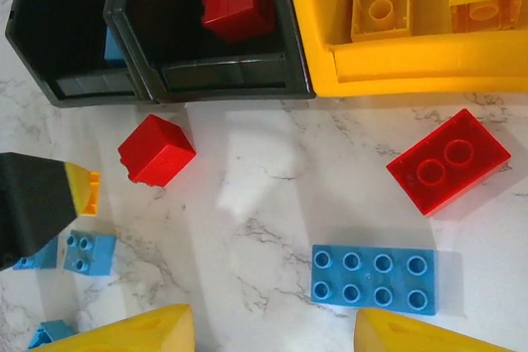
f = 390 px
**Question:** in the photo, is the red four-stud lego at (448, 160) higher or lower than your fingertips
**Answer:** Higher.

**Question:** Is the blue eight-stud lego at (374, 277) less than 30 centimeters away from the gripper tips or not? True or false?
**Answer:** True.

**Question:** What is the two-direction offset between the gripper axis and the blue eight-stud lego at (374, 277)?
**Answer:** 5.0 centimeters to the right / 5.8 centimeters down.

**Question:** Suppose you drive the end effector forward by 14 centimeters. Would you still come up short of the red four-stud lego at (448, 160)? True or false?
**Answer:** False.

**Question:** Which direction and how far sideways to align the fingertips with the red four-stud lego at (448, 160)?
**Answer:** 8.5 centimeters to the right.

